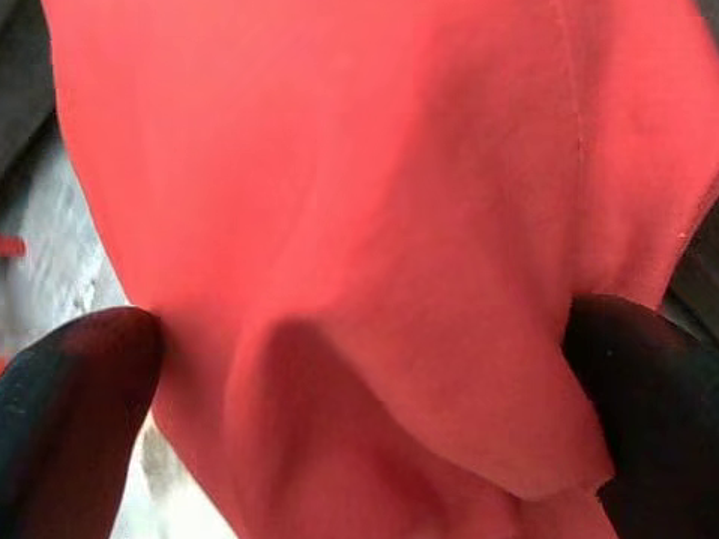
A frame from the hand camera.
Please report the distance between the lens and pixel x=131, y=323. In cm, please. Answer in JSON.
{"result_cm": 8.8}
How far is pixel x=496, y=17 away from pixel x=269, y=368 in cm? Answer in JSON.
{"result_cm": 5.2}
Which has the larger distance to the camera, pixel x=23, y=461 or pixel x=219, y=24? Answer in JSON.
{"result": "pixel x=219, y=24"}
